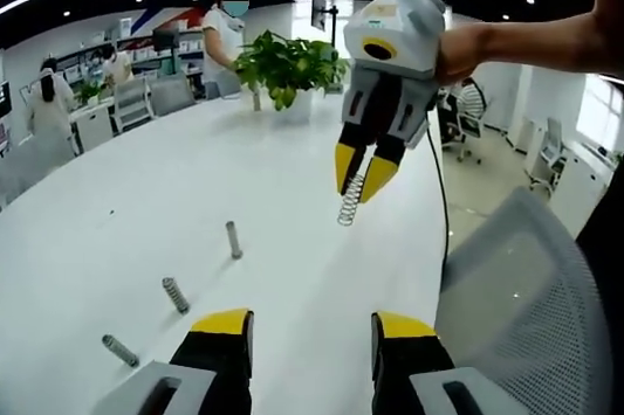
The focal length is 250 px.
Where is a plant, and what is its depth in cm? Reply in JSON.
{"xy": [278, 63], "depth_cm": 68.0}
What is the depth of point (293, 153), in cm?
61.8
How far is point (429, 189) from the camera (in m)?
0.501
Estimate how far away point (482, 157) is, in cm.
289.1
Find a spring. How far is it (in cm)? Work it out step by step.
Pixel: (352, 194)
Edges: (344, 226), (357, 176)
Size in the image = sqrt((357 - 344)^2 + (226 - 176)^2) = 52 px
Actual size ≈ 5.1 cm
Depth = focal length * actual size / size in the image = 250 * 5.1 / 52 = 24.5 cm
